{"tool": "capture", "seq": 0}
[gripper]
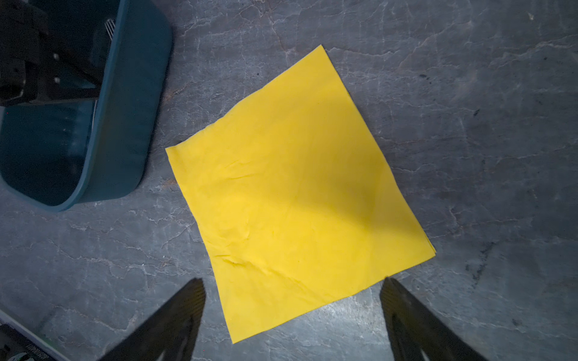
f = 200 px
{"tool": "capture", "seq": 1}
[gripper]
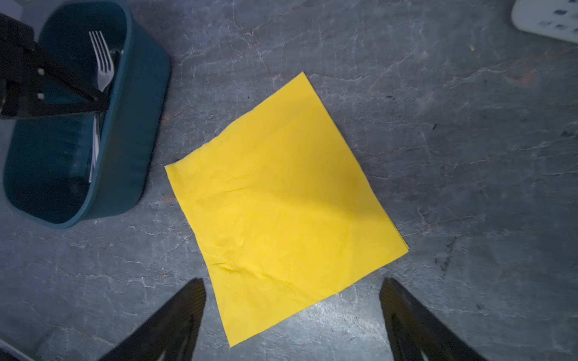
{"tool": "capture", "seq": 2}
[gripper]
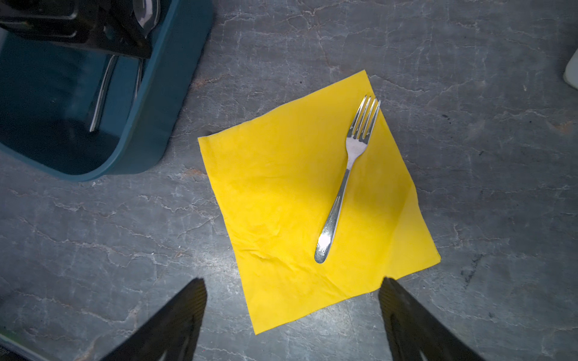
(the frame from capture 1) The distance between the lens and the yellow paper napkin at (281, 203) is 21.5 cm.
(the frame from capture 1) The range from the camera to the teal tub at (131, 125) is 23.0 cm.
